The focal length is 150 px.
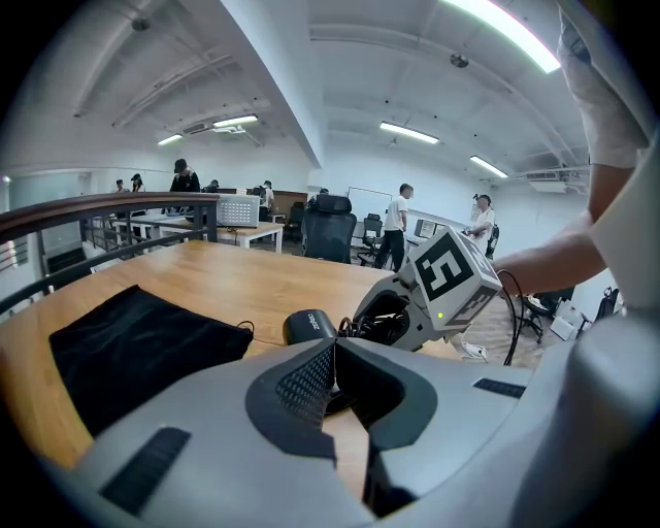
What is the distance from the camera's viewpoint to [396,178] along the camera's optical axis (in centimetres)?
378.1

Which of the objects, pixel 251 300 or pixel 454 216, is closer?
pixel 251 300

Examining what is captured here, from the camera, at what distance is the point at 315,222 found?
4.624 ft

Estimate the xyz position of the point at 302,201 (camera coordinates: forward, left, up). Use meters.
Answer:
(4.242, 0.814, 1.737)

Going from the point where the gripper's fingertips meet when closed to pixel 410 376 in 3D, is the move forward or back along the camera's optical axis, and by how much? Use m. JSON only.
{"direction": "back", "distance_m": 0.054}

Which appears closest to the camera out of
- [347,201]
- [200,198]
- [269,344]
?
[269,344]

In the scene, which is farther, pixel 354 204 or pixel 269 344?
pixel 354 204

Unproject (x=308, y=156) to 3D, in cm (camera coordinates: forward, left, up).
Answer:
(298.2, 48.4, 230.6)

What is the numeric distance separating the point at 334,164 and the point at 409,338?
449.6cm

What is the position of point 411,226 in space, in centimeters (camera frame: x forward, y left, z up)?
(413.7, -232.5, 103.8)

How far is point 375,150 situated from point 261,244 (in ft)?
12.724

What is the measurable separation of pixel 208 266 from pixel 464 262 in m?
0.593

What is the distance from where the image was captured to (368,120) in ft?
8.972

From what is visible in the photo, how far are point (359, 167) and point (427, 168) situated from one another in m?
1.997

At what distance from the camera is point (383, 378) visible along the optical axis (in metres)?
0.062

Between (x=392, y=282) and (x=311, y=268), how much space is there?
370 millimetres

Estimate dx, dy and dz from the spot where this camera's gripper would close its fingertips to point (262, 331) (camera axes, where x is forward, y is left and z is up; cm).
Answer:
(13.1, 12.5, -6.5)

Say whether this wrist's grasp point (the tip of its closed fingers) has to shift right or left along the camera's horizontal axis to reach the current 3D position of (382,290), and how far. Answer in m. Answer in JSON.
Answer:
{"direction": "right", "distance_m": 0.070}

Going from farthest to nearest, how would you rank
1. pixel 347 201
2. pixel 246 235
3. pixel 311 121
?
pixel 311 121 > pixel 347 201 > pixel 246 235

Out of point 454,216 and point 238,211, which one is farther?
point 454,216

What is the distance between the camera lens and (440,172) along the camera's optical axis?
362.9cm

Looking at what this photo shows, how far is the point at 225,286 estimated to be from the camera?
34.5cm

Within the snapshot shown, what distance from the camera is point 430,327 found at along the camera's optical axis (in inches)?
5.84

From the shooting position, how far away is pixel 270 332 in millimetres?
242

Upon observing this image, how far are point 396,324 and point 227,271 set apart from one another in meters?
0.462

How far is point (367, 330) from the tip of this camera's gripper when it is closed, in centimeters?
12.6

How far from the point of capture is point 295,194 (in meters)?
4.184
